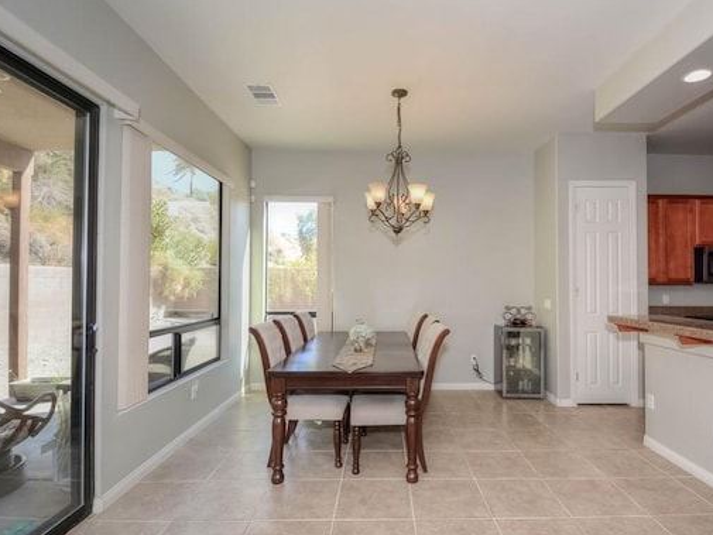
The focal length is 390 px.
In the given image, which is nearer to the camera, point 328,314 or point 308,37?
point 308,37

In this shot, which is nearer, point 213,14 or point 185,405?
point 213,14

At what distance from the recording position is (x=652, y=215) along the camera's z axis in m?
4.03

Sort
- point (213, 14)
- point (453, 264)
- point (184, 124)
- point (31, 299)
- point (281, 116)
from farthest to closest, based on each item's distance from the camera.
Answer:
point (453, 264), point (281, 116), point (184, 124), point (213, 14), point (31, 299)

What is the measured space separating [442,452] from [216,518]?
1.57 meters

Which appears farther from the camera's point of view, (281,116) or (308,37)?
(281,116)

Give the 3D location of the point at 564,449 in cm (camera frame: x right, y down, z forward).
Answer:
(161, 141, 286)

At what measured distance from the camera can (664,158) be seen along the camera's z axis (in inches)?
171

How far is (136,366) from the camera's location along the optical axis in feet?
8.36

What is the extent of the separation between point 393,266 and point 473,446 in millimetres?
2297

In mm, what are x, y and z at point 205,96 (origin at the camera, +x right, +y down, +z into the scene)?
(-1258, -1443, 3469)

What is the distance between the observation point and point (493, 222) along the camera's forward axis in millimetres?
4642

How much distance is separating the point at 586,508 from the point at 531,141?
3.56 metres

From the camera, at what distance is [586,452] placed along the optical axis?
9.17 ft

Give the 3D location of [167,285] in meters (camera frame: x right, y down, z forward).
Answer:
(-1.48, 0.15, 3.25)

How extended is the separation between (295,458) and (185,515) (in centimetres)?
84

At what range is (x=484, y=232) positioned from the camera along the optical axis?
465cm

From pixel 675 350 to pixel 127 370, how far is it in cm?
363

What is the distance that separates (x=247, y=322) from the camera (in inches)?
184

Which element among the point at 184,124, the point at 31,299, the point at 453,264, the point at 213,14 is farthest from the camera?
the point at 453,264

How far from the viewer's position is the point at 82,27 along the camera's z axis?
2.17 m

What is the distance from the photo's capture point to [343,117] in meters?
3.75

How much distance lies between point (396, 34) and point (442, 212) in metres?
2.50
